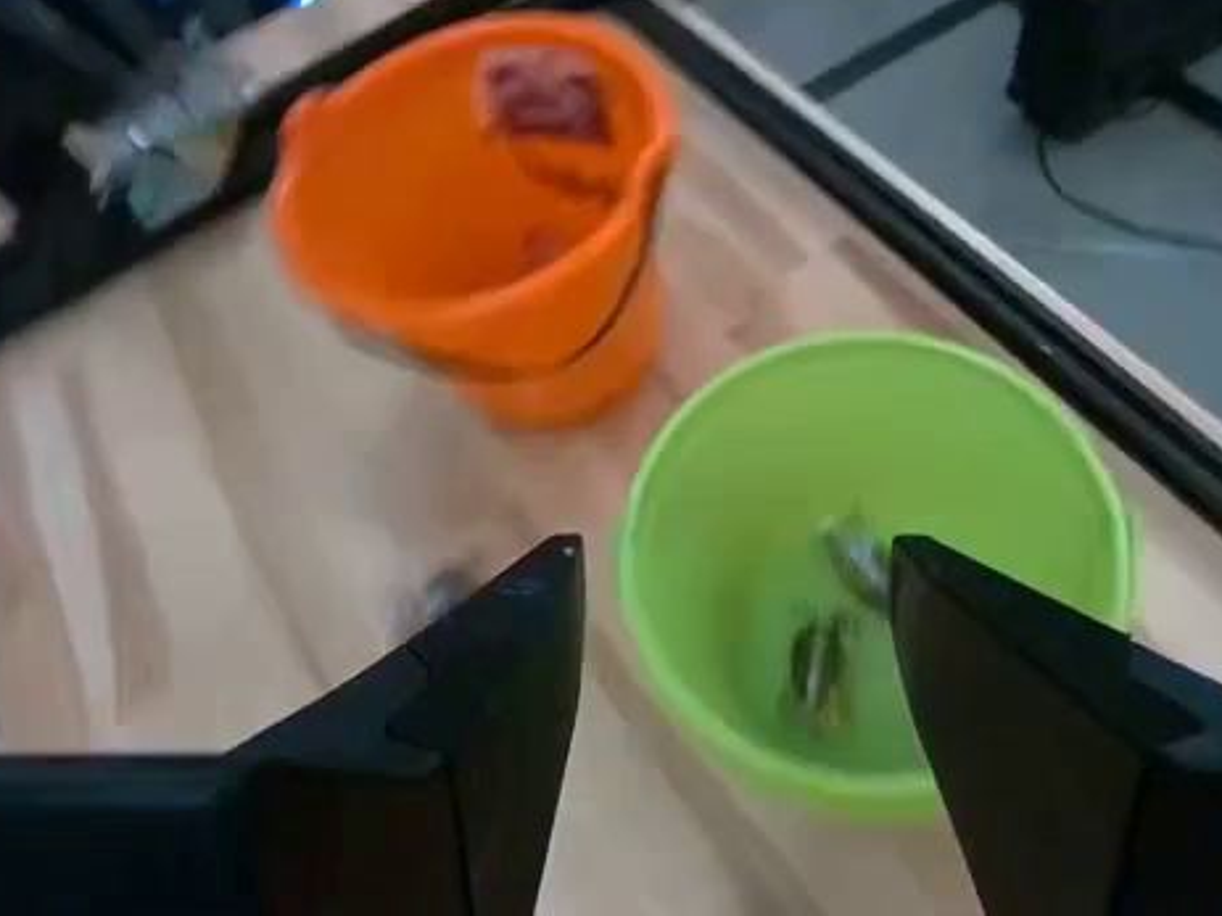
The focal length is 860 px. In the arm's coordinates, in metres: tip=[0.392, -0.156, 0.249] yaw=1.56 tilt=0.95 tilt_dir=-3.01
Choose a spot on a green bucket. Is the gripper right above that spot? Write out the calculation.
Green bucket: pixel (882, 426)
Spot straight below the gripper: (819, 798)
Gap right in the picture ≈ 0.033 m
Gap up in the picture ≈ 0.132 m
Picture right, in the arm's axes = (cos(yaw), sin(yaw)) = (cos(1.56), sin(1.56)) = (0.011, 1.000)
Picture up, in the arm's axes = (-sin(yaw), cos(yaw)) = (-1.000, 0.011)
Move = gap right · picture right + gap up · picture up = 0.033 · (0.011, 1.000) + 0.132 · (-1.000, 0.011) = (-0.132, 0.034) m
Goal = tip + move = (0.392, -0.156) + (-0.132, 0.034) = (0.260, -0.122) m
Distance to move = √((-0.132)² + 0.034²) = 0.136 m
Lined up (within 0.02 m)? 0.136 ≥ 0.02, so no
